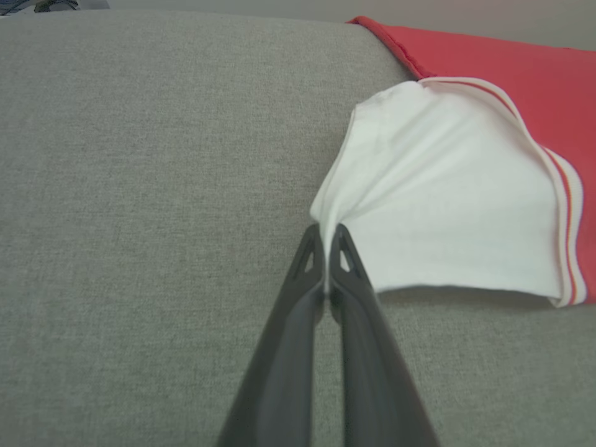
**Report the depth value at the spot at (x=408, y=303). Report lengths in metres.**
Approx. 0.156 metres

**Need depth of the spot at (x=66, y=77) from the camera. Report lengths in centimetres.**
Approx. 21.7 centimetres

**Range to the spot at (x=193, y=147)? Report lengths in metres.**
Approx. 0.190 metres

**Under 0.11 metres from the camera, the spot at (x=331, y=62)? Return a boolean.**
False

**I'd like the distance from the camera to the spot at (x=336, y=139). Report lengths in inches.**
Approx. 7.9 inches

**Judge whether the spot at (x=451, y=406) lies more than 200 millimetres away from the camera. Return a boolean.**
False

